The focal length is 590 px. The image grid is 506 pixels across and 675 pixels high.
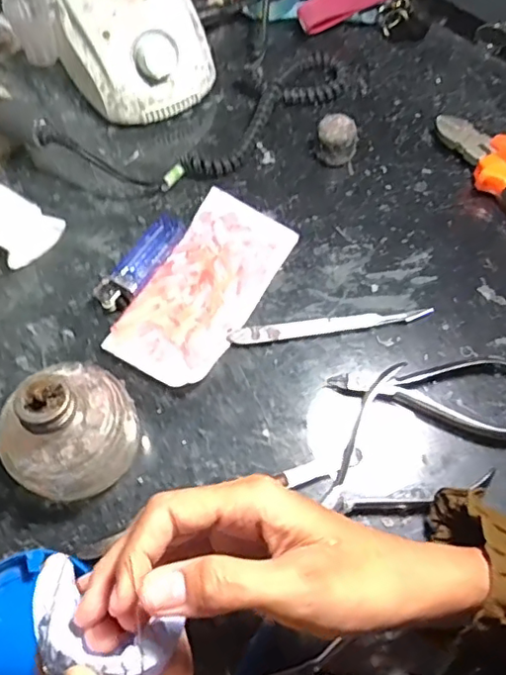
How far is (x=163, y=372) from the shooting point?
1.277ft

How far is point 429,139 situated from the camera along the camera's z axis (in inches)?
18.24

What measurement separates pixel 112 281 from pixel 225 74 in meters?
0.223

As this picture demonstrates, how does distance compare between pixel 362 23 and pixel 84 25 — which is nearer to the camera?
pixel 84 25

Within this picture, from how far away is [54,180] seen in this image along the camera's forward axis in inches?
18.23

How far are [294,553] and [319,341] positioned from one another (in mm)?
191

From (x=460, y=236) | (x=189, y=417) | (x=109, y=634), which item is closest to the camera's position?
(x=109, y=634)

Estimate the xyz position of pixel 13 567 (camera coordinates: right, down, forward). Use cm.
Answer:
(-13.3, 12.7, 34.4)

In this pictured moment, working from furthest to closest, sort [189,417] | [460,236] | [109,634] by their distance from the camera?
[460,236], [189,417], [109,634]

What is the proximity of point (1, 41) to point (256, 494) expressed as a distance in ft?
1.587

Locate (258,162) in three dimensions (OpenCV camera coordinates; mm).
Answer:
(5, -138, 461)

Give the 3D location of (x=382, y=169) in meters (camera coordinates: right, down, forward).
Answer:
(0.103, -0.133, 0.457)

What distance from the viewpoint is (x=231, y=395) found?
0.388 meters

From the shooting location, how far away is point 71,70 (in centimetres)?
47.3

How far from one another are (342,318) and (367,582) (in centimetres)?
20.1

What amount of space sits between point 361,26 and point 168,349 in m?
0.350

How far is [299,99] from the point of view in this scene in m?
0.478

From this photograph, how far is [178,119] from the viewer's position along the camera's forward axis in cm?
48.3

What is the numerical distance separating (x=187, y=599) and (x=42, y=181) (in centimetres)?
35.7

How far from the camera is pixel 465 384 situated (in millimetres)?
381

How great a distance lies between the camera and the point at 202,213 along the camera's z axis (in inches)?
16.82

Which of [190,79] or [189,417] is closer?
[189,417]

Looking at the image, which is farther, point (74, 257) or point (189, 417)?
point (74, 257)
